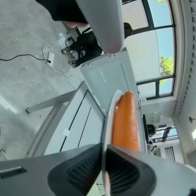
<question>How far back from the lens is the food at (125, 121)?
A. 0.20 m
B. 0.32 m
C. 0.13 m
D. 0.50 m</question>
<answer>C.</answer>
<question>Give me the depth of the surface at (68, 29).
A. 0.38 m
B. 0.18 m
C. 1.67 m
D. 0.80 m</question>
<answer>C.</answer>
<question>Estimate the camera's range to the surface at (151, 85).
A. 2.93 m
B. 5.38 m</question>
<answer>A.</answer>
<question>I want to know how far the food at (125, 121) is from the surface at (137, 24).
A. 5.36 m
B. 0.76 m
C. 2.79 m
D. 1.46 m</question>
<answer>C.</answer>
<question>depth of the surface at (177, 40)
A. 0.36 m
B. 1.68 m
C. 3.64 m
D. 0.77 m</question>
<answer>B.</answer>
